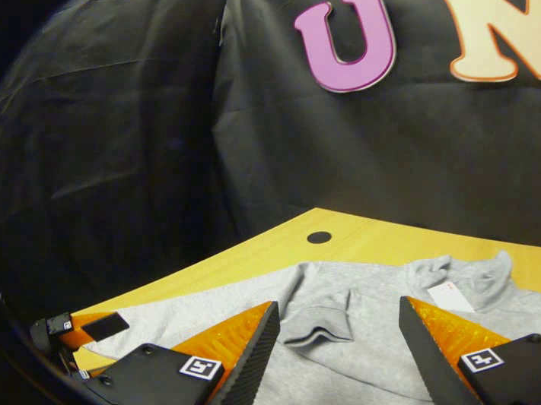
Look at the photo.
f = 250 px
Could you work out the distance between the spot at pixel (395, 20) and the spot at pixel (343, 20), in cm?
13.6 cm or so.
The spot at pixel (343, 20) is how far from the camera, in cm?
Looks like 40.1 cm.
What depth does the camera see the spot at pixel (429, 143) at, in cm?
I'd say 38.2 cm.
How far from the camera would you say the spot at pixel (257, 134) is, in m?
0.818 m.
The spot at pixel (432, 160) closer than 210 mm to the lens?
No
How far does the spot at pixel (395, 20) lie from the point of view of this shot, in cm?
31.1 cm or so.
